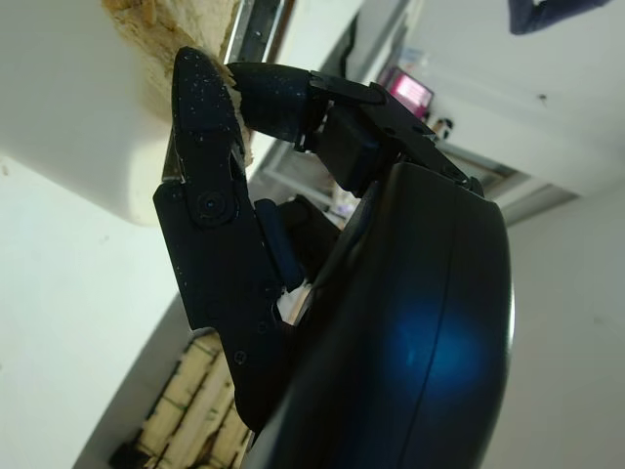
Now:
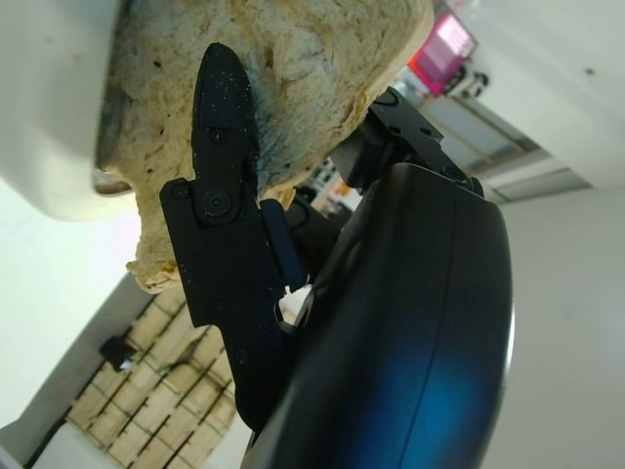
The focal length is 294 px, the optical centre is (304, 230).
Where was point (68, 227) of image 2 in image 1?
[96, 291]
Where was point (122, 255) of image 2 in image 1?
[142, 322]
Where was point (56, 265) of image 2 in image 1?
[82, 333]
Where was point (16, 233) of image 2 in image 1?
[50, 296]
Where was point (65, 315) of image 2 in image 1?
[88, 393]
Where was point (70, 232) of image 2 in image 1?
[97, 296]
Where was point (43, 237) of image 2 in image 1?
[73, 302]
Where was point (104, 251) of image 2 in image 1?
[126, 318]
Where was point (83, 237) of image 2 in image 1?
[108, 302]
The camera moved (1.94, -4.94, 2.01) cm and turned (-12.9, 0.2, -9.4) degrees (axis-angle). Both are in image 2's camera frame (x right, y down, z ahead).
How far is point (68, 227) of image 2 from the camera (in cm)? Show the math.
In image 1: (96, 291)
Lens distortion: small
Corrected for the turn = (96, 291) rotated by (12.9, -0.2, 9.4) degrees = (94, 190)
Disparity in y = 190 - 227 = -37 px
Pixels from centre = 190 - 230 = -40 px
Depth = (focal length · move down - pixels from centre · move ahead) / disparity = (294 · (-4.94) - (-40) · 2.01) / (-37) = (-1452.36 - (-80.4)) / (-37) = -1371.96 / (-37) = 37.1 cm
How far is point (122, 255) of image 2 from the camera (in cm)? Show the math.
In image 1: (142, 322)
Lens distortion: small
Corrected for the turn = (142, 322) rotated by (12.9, -0.2, 9.4) degrees = (139, 227)
Disparity in y = 227 - 255 = -28 px
Pixels from centre = 227 - 230 = -3 px
Depth = (focal length · move down - pixels from centre · move ahead) / disparity = (294 · (-4.94) - (-3) · 2.01) / (-28) = (-1452.36 - (-6.03)) / (-28) = -1446.33 / (-28) = 51.7 cm
